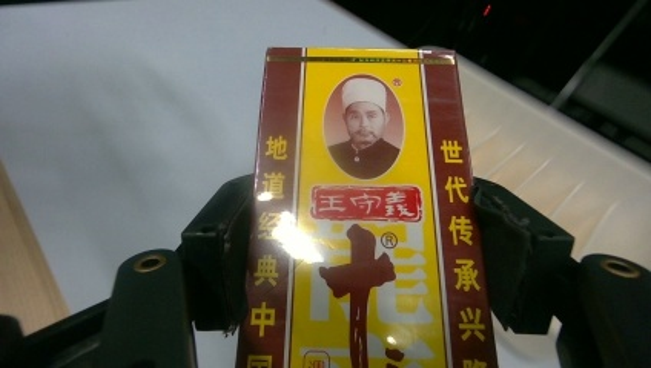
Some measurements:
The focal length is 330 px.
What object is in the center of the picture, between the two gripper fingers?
A packaged product box
which is nearer, pixel [261, 209] or pixel [138, 230]
Pixel [261, 209].
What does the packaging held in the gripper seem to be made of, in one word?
Cardboard
Distance from pixel [594, 210] to the box located at [361, 230]?
Roughly 25.8 cm.
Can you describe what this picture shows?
A black two-fingered gripper is holding a shiny yellow and dark red box printed with Chinese characters and an oval portrait of a man in a white hat, above a pale surface.
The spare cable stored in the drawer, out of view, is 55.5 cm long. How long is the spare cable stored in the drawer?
55.5 cm
